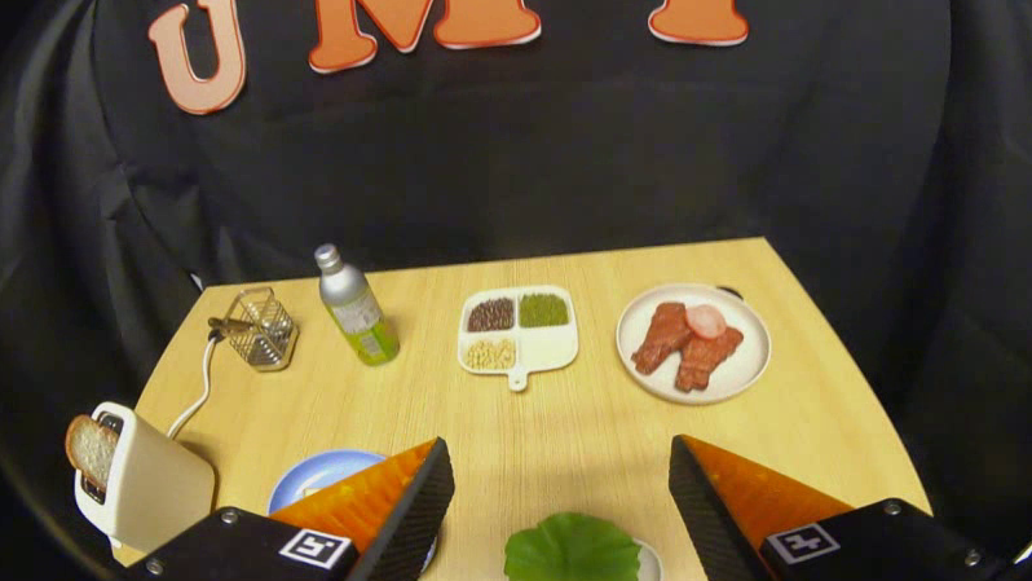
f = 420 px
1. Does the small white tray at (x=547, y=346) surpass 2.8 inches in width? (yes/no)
yes
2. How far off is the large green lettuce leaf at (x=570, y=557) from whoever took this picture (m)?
0.299 metres
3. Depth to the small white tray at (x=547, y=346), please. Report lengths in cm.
53.1 centimetres
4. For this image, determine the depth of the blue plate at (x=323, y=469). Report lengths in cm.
36.9 centimetres
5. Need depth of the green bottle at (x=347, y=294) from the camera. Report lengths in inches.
17.6 inches
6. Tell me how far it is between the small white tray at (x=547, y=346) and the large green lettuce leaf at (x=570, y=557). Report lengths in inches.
11.7 inches
